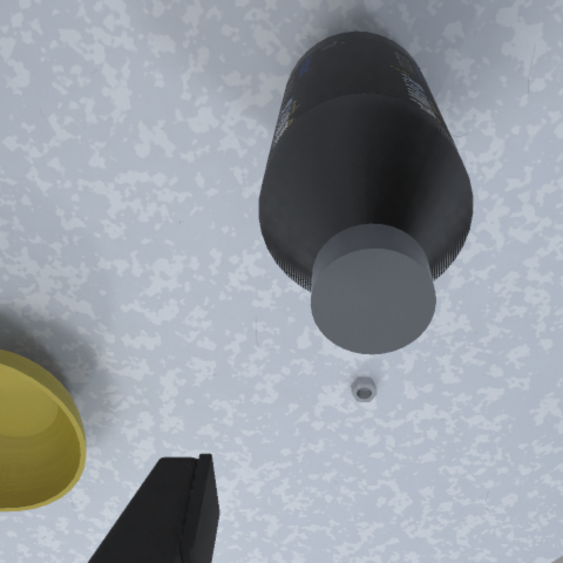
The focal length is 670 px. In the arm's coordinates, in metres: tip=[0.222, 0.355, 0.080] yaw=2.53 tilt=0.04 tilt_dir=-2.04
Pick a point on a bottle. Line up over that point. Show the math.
Bottle: at (364, 191)
Where the gripper would land: (390, 302)
Error right in the image ≈ -0.005 m
Error up in the image ≈ 0.017 m
Image right, in the arm's axes = (cos(yaw), sin(yaw)) = (cos(2.53), sin(2.53)) = (-0.819, 0.574)
Image up, in the arm's axes = (-sin(yaw), cos(yaw)) = (-0.574, -0.819)
Move = error right × image right + error up × image up = -0.005 × (-0.819, 0.574) + 0.017 × (-0.574, -0.819) = (-0.006, -0.017) m
New position = tip + move = (0.222, 0.355) + (-0.006, -0.017) = (0.216, 0.338) m
Length of the move = √((-0.006)² + (-0.017)²) = 0.018 m
Lined up before moving (within 0.02 m)? 0.018 < 0.02, so yes
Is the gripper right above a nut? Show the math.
Nut: at (366, 394)
Where the gripper would land: (390, 302)
Error right in the image ≈ 0.006 m (as if seen from straight overhead; perspective puts the point's pixel left of the landing spot)
Error up in the image ≈ -0.165 m
Image right, in the arm's axes = (cos(yaw), sin(yaw)) = (cos(2.53), sin(2.53)) = (-0.819, 0.574)
Image up, in the arm's axes = (-sin(yaw), cos(yaw)) = (-0.574, -0.819)
Move = error right × image right + error up × image up = 0.006 × (-0.819, 0.574) + (-0.165) × (-0.574, -0.819) = (0.090, 0.139) m
New position = tip + move = (0.222, 0.355) + (0.090, 0.139) = (0.312, 0.494) m
Length of the move = √(0.090² + 0.139²) = 0.166 m
Lined up (within 0.02 m)? 0.166 ≥ 0.02, so no
